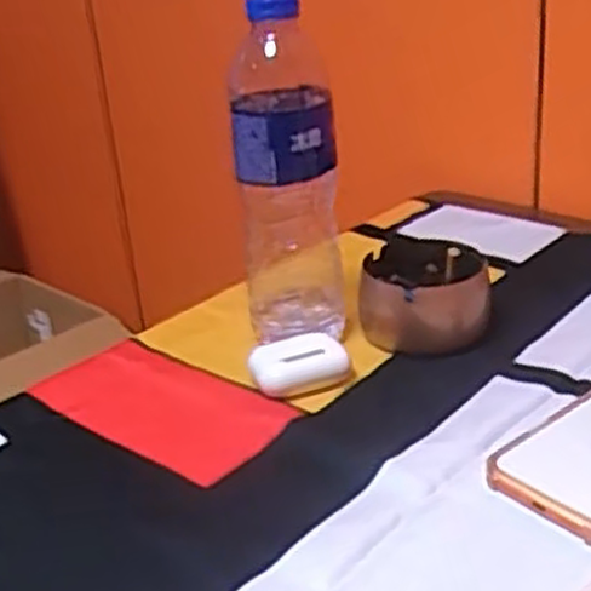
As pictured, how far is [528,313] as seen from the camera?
0.655m

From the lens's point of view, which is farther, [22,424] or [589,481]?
[22,424]

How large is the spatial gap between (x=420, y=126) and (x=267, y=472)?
0.420 metres

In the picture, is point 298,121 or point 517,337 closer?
point 298,121

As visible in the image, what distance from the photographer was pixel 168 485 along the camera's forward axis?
51.8cm

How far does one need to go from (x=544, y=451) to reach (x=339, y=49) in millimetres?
410

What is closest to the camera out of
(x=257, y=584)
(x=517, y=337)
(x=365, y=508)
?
(x=257, y=584)

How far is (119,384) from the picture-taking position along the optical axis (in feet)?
2.000

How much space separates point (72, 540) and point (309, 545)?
0.120 meters

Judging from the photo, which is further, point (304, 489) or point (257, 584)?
point (304, 489)

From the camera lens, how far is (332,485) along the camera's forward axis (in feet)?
1.643

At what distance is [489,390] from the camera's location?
1.897 ft

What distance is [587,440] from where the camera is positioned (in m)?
0.503

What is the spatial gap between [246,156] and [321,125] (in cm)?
5.0

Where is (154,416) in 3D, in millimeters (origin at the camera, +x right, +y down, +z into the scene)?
(-85, 73, 580)

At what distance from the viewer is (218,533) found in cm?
47.5

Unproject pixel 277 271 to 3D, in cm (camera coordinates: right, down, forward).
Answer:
(-1.4, -1.9, 75.0)

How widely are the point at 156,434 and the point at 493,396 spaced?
20.3 centimetres

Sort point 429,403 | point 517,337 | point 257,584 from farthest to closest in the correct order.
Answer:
point 517,337 → point 429,403 → point 257,584

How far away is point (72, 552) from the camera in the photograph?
0.472 m

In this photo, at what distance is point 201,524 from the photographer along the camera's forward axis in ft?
1.584

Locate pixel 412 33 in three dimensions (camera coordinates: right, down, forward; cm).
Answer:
(8.9, -20.0, 72.5)

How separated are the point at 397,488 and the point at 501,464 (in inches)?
2.20
